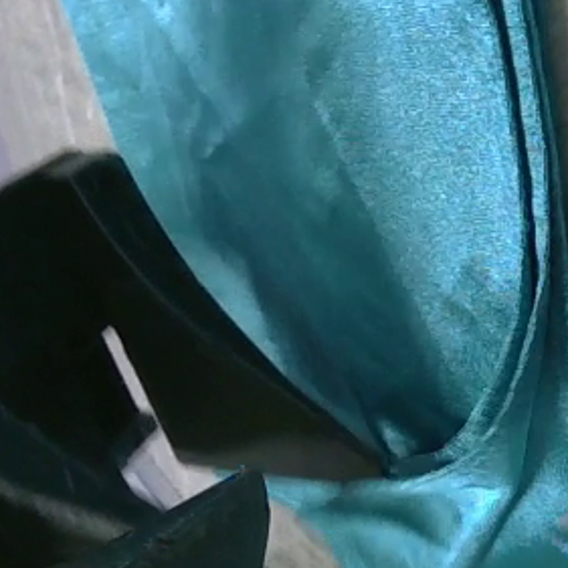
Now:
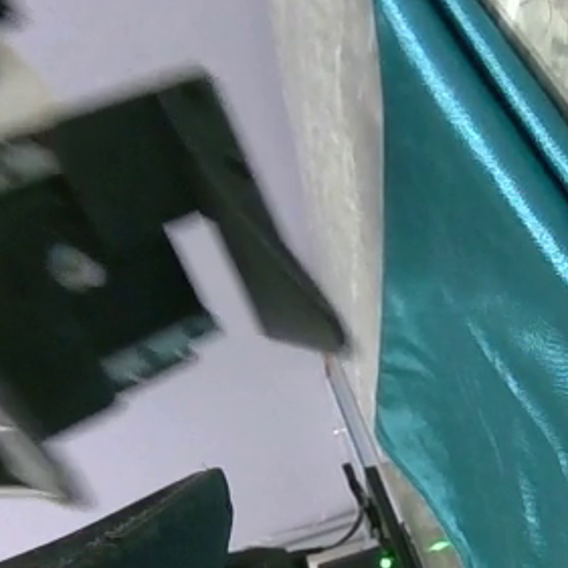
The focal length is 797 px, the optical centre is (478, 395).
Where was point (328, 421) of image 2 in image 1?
hidden
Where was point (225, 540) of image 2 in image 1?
on the gripper
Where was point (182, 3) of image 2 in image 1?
out of view
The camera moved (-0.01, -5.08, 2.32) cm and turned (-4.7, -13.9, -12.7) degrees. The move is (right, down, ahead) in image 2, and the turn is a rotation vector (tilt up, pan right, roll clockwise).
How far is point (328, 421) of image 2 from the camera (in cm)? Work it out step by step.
In image 1: hidden, so can't triangulate
Estimated depth: about 89.0 cm
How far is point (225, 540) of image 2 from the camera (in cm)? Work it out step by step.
In image 1: it moves with the camera, so can't triangulate
Estimated depth: about 14.9 cm
